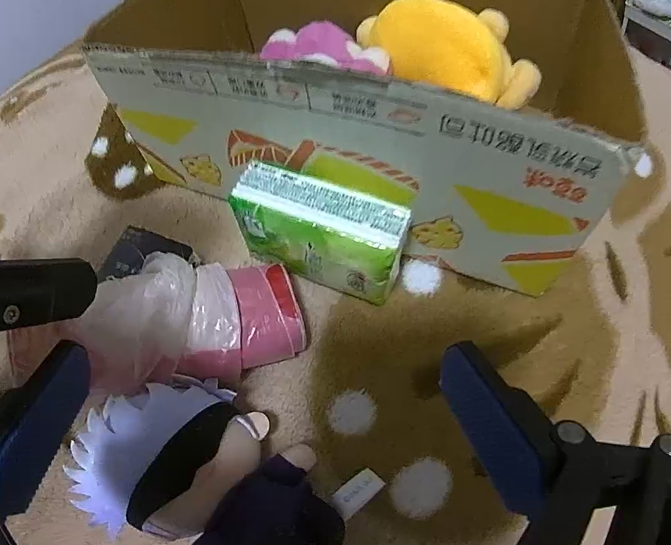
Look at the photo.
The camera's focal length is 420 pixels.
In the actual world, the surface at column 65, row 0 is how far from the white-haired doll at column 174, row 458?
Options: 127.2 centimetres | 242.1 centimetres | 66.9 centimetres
127.2 centimetres
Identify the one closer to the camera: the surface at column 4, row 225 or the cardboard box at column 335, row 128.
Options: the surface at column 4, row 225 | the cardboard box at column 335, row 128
the cardboard box at column 335, row 128
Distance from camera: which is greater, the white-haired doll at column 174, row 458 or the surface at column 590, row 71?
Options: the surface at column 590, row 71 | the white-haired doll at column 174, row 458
the surface at column 590, row 71
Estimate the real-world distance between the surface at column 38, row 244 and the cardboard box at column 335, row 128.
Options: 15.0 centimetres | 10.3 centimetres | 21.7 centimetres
21.7 centimetres
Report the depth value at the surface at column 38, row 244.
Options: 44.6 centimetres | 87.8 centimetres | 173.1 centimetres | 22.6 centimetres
22.6 centimetres
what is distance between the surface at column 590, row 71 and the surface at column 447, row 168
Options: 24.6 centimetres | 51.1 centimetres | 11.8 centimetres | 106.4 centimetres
11.8 centimetres
